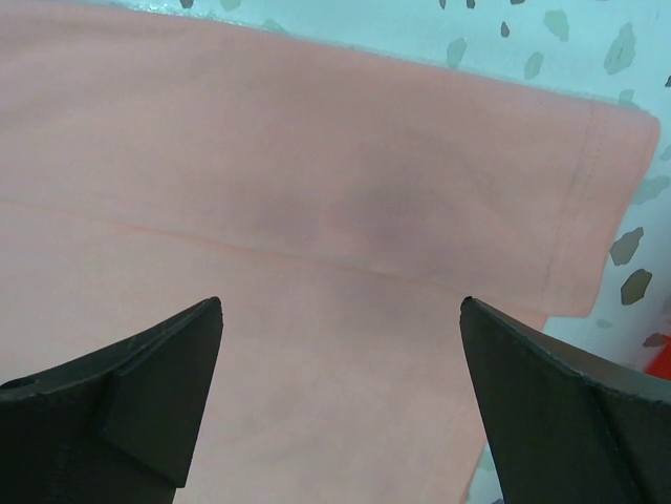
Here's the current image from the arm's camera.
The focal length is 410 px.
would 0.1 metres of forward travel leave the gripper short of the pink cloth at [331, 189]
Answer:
No.
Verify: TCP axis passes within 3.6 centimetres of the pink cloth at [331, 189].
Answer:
Yes.
